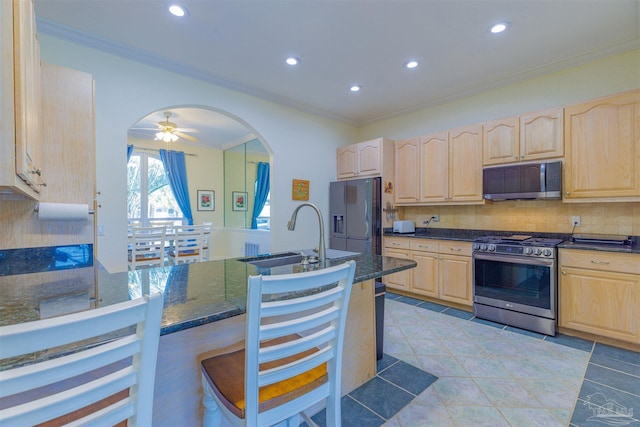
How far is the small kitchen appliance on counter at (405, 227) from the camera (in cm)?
419.1
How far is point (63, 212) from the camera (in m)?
1.869
